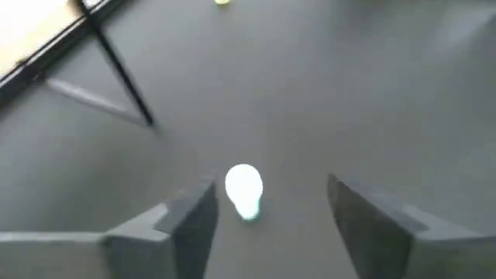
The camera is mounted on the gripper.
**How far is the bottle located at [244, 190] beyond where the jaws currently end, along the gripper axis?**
about 68 millimeters

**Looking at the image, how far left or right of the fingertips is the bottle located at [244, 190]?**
15 millimeters to the left

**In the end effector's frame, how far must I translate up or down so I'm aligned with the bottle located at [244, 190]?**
43 millimeters down

